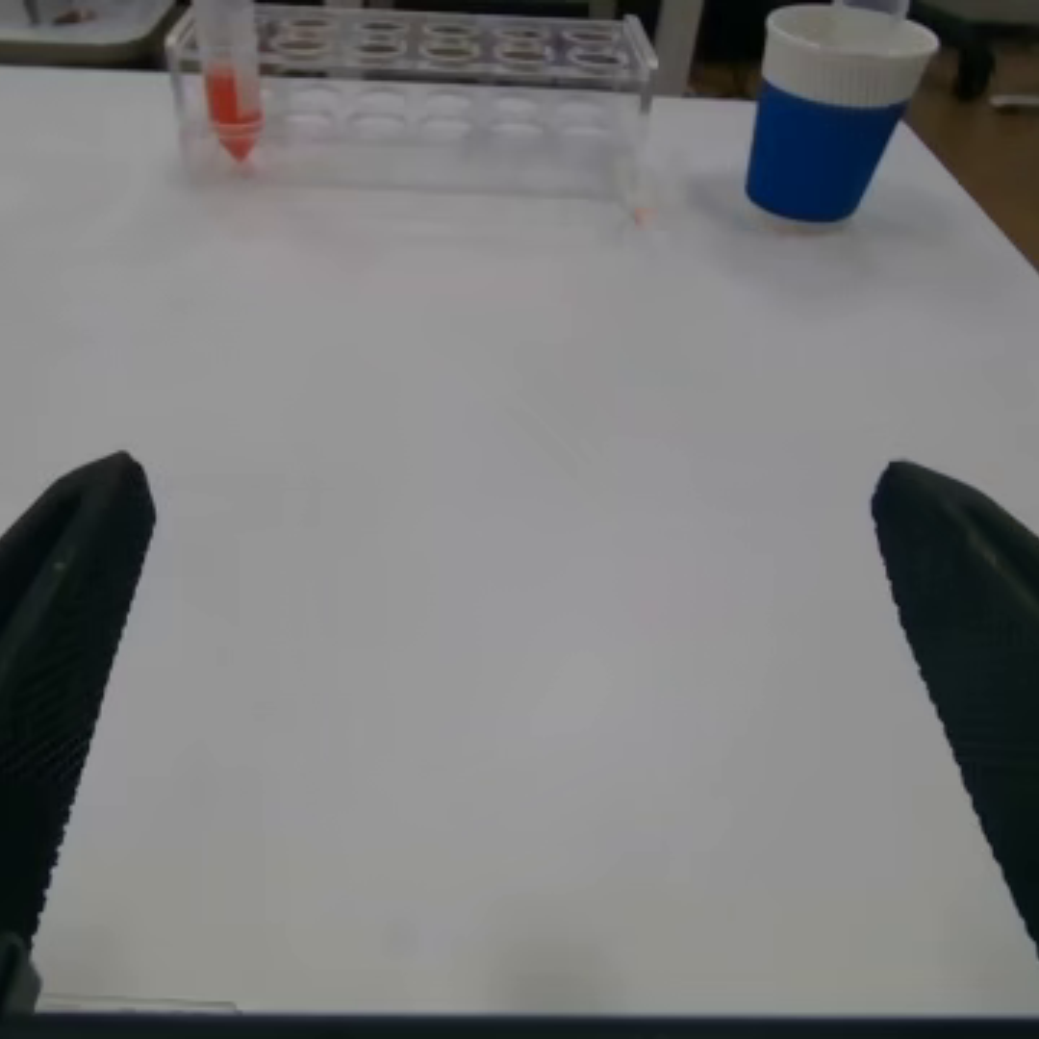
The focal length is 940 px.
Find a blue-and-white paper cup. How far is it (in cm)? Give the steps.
Location: (844, 62)
Endpoints: (759, 105), (896, 124)
Size in the image = √((896 − 759)² + (124 − 105)²) = 138 px
True size ≈ 6.5 cm
Distance = focal length × true size ÷ size in the image = 940 × 6.5 ÷ 138 = 44.3 cm
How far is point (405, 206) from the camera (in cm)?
49.6
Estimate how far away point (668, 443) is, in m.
0.361
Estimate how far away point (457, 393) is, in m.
0.379
